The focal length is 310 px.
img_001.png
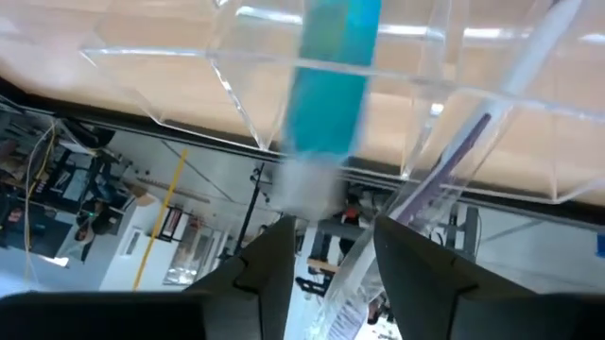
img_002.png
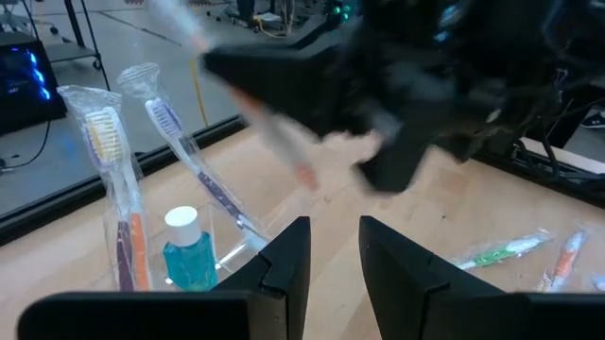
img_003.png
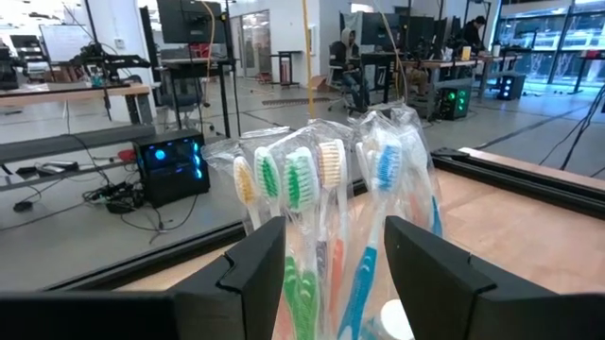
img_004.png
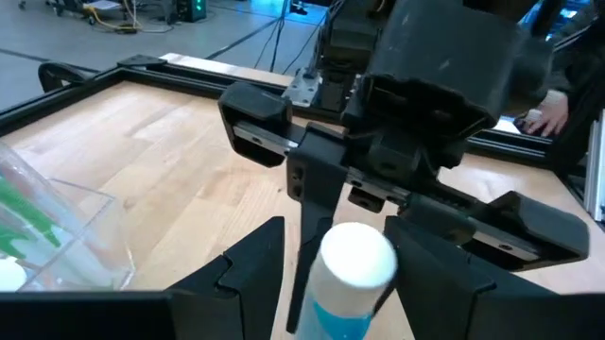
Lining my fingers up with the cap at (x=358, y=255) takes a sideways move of 0.5 cm to the right.
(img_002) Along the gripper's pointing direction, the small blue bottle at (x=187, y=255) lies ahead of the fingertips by 9.4 cm.
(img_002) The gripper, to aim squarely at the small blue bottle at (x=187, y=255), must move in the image down.
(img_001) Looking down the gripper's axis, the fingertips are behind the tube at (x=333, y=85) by 3.1 cm.
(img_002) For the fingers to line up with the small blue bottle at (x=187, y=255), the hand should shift 9.7 cm to the left.
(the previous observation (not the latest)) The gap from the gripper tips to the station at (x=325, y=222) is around 6.8 cm.
